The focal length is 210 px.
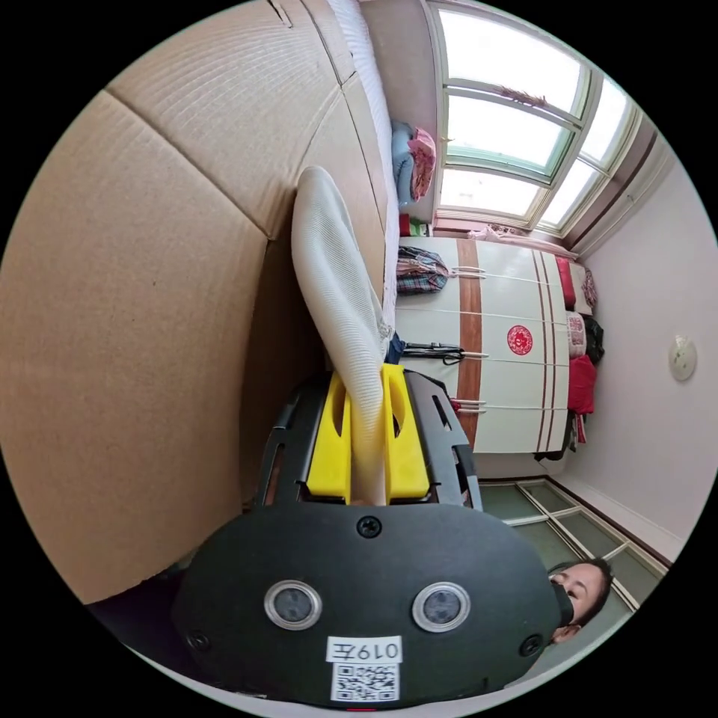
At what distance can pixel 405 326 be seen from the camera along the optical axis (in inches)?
99.28

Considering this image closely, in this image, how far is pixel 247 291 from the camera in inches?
6.85

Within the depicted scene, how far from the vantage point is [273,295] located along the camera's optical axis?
8.21 inches

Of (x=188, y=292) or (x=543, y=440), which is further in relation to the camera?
(x=543, y=440)

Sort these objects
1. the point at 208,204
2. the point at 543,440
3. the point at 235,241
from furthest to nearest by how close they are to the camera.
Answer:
the point at 543,440 → the point at 235,241 → the point at 208,204

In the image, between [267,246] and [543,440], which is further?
[543,440]

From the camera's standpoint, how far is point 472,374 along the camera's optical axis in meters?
2.296

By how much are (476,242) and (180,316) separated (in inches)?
131.79

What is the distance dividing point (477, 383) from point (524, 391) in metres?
0.654

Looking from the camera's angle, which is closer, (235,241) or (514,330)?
(235,241)

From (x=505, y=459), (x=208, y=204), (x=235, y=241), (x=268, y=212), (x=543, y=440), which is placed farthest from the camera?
(x=505, y=459)

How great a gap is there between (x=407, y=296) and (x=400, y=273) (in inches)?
12.79

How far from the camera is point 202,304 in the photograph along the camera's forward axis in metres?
0.128

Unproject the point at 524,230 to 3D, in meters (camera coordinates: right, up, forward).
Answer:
(2.641, 2.144, 2.401)

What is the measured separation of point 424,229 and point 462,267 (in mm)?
813

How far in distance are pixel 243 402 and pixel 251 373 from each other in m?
0.029

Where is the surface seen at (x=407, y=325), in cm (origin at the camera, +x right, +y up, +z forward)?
(55.0, 45.3, 251.8)

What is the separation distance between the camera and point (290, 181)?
19.7 cm

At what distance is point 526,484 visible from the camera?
226.2cm

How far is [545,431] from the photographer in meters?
1.984

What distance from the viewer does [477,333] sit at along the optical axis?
232.7 centimetres

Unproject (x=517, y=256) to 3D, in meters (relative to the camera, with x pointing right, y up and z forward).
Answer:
(2.225, 1.521, 2.292)

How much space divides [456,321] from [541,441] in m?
1.916
